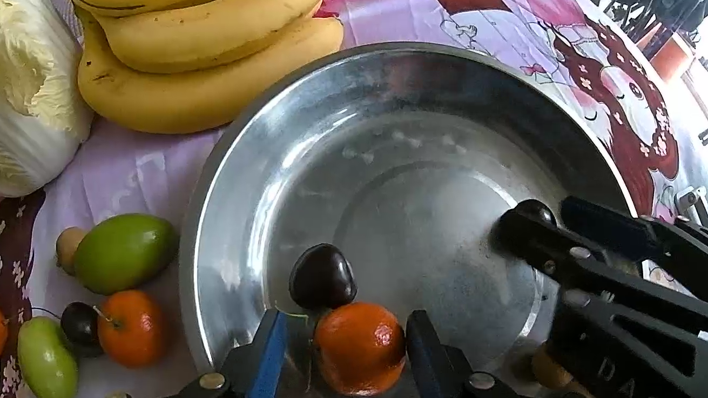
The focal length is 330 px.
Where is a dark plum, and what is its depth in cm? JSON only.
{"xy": [321, 277], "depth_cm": 13.5}
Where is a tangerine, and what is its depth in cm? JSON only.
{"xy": [359, 347], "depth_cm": 11.2}
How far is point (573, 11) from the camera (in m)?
0.246
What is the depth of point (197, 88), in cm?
15.6
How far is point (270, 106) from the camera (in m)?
0.146
